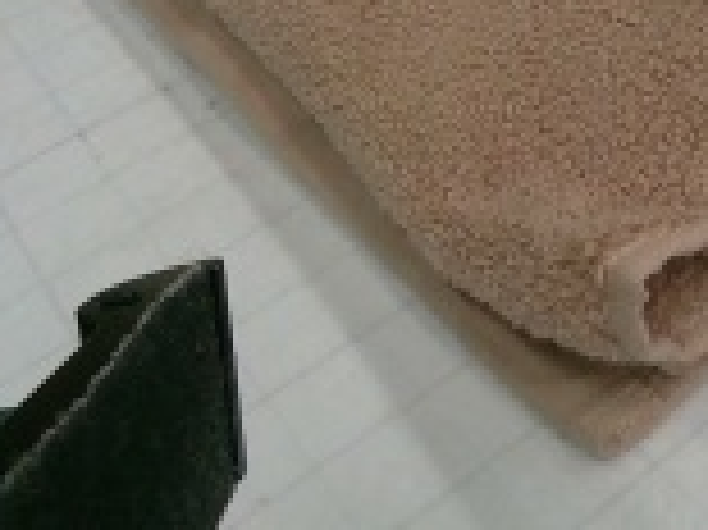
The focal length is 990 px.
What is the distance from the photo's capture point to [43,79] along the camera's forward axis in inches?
10.84

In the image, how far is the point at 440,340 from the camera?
19.8 cm

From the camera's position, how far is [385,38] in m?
0.220

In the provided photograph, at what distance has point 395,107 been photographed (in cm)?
20.6

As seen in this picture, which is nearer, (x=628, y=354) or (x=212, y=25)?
(x=628, y=354)

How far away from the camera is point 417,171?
0.195 metres

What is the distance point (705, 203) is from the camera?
176mm

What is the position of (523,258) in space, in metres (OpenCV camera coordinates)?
(0.029, -0.001, 0.169)

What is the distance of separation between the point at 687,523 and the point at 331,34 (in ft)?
0.420

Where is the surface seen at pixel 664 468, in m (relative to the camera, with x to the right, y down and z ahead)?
(0.055, 0.036, 0.170)

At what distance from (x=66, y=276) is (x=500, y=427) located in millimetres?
104

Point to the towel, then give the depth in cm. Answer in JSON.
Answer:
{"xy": [655, 312], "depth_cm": 16.6}

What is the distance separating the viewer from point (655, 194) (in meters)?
0.181

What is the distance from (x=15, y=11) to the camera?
298mm

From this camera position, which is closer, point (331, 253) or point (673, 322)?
point (673, 322)

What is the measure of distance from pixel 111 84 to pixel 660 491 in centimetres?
17.5

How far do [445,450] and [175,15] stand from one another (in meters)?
0.149

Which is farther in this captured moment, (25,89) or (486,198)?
(25,89)
